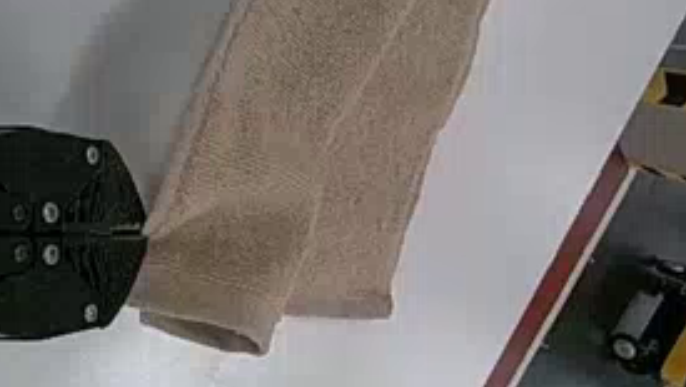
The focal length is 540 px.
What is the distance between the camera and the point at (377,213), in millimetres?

345 millimetres.

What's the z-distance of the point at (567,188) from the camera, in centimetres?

49.6 centimetres.

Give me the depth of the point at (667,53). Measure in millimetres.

2006 millimetres.

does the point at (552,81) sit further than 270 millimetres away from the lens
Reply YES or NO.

YES.

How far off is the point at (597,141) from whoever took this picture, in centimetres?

50.2 centimetres.

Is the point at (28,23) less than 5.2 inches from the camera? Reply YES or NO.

NO.

